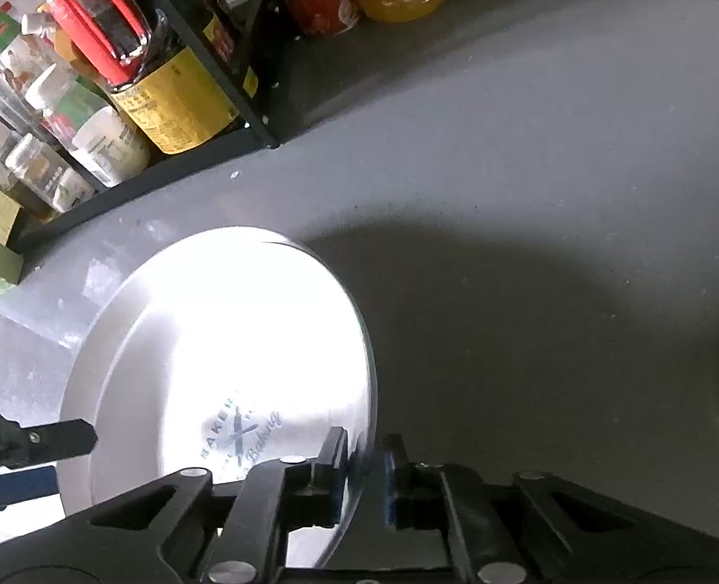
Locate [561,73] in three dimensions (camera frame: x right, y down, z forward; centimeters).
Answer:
(13.8, -15.4, 27.1)

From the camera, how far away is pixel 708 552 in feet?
0.15

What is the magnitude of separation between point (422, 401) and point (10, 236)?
0.53 metres

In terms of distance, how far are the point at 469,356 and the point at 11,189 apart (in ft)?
1.46

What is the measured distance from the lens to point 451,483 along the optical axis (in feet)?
0.28

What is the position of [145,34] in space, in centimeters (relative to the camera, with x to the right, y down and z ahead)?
(-14.3, -17.5, 25.0)

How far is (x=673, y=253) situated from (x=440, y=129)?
0.16m

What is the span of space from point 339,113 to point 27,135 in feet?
0.96

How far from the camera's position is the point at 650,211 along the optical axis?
20.9 centimetres

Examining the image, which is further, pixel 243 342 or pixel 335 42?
pixel 335 42

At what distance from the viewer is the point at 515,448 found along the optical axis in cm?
18.4

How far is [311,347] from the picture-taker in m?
0.19

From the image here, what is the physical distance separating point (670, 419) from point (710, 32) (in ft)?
1.06

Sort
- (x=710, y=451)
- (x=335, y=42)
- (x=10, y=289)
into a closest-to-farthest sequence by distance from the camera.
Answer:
(x=710, y=451) < (x=335, y=42) < (x=10, y=289)

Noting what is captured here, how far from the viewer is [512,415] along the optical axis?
0.19 m

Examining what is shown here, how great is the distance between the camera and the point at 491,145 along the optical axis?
0.857ft

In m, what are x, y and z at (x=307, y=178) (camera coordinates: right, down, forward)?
(-0.035, -0.076, 0.299)

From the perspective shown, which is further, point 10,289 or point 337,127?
point 10,289

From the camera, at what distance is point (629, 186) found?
0.718ft

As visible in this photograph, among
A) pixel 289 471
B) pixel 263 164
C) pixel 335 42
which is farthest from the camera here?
pixel 335 42

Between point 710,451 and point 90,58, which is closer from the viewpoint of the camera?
point 710,451

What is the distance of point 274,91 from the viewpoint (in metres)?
0.36

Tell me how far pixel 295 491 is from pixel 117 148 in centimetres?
35.7
